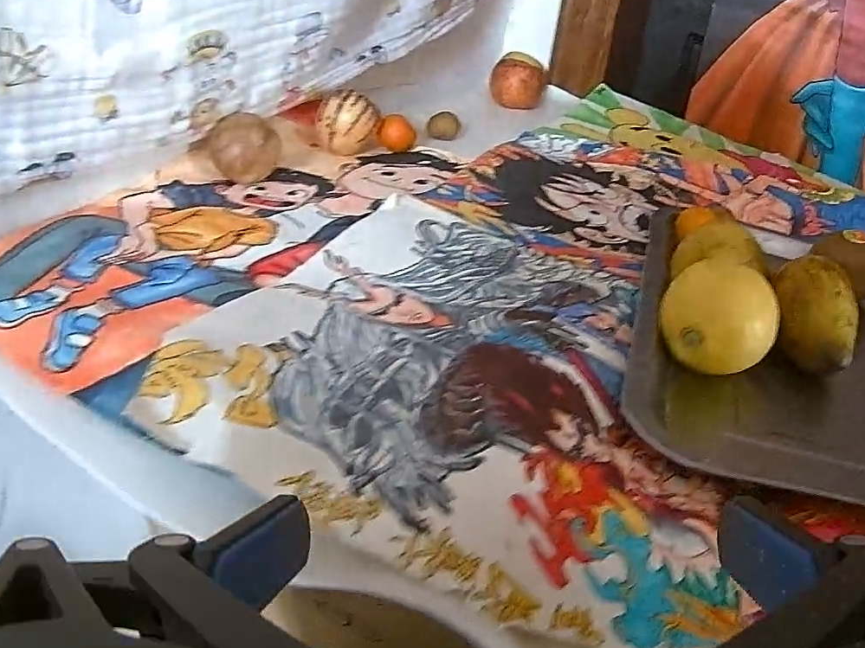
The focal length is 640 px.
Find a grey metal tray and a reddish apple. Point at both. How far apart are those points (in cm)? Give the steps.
Grey metal tray: pixel (838, 438), depth ≈ 26.5 cm
Reddish apple: pixel (517, 81), depth ≈ 67.8 cm
Offset across the image ≈ 36.8 cm
Depth offset = 67.8 - 26.5 = 41.3 cm
Straight-line distance = √(offset across the image² + depth offset²) = √(36.8² + 41.3²) = 55.3 cm
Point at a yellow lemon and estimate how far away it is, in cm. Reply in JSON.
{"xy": [719, 316], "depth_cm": 26.5}
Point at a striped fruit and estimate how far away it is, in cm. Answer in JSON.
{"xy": [346, 121], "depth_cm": 44.0}
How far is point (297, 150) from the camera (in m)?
0.45
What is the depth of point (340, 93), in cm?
43.9
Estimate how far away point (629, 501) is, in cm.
21.2
